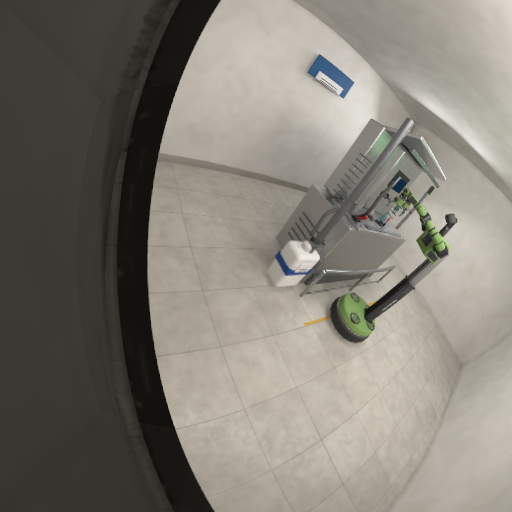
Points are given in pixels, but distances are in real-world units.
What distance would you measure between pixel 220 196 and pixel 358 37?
122.14 inches

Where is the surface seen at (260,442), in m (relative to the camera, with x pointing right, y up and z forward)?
(0.030, -1.257, 1.185)

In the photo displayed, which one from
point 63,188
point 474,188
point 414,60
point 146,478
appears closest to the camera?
point 63,188

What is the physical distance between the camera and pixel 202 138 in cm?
303.0

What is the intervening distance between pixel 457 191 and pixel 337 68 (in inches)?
136.35

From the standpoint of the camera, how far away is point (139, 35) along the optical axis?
53.5 centimetres

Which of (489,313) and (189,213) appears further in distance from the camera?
(489,313)

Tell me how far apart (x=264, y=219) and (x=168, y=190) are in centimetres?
132.8

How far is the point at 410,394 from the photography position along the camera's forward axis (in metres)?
2.034

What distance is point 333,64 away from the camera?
258.6cm

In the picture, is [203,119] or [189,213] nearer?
[189,213]

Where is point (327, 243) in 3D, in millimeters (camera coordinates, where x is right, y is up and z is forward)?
(716, 125, 2216)

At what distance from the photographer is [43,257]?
7.29 inches

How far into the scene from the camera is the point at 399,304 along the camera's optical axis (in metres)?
3.369

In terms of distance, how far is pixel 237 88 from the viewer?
2.580 metres

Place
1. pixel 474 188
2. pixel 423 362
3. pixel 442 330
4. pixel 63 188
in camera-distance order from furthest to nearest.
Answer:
pixel 442 330 → pixel 474 188 → pixel 423 362 → pixel 63 188

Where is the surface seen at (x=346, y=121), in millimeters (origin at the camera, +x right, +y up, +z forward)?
(1718, 2554, 3594)

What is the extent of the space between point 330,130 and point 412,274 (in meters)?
3.110

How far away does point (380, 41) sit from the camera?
163.7 cm

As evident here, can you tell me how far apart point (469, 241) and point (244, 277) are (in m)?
4.602

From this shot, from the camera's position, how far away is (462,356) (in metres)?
3.111

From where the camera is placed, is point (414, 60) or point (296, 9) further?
point (296, 9)

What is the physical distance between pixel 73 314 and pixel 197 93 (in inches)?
123.54
